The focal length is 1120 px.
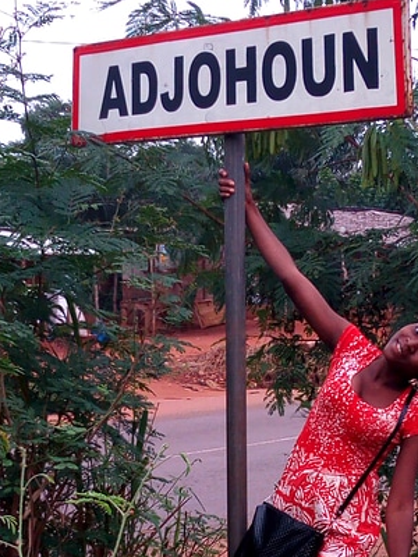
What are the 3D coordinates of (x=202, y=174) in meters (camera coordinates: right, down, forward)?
(-0.02, -0.34, 3.83)

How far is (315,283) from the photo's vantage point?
454 centimetres

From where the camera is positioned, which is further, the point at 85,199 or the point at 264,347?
the point at 264,347

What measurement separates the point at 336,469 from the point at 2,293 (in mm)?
1056

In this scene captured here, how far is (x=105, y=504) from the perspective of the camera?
8.24 ft

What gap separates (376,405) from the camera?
3.18 meters

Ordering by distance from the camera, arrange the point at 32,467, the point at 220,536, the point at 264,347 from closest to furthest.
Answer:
the point at 32,467 < the point at 220,536 < the point at 264,347

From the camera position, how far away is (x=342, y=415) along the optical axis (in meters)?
3.14

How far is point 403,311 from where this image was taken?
458 centimetres

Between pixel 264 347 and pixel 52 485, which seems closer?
pixel 52 485

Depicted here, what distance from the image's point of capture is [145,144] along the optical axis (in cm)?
361

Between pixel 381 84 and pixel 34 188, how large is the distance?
0.98 meters

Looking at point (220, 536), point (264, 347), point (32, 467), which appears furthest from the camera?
point (264, 347)

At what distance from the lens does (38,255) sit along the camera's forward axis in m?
3.14

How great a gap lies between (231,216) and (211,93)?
34 centimetres

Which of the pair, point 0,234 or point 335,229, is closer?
point 0,234

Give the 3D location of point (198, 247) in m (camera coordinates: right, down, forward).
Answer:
(-0.03, -0.10, 3.72)

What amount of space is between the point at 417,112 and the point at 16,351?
7.55 feet

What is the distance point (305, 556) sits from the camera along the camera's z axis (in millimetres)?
3020

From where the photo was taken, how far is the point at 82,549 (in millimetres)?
3192

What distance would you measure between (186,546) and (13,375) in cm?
108

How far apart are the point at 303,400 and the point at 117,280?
165cm

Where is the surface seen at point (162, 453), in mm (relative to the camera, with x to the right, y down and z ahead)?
(-141, 522, 3326)
